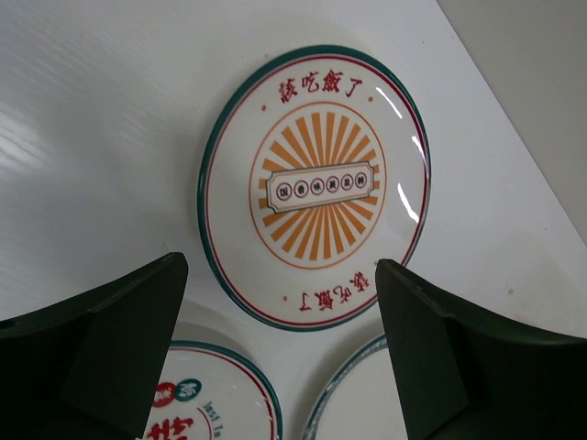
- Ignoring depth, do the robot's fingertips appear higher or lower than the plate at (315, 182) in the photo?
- lower
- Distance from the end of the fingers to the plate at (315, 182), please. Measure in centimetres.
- 12.5 cm
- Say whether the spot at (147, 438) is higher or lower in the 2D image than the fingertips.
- lower
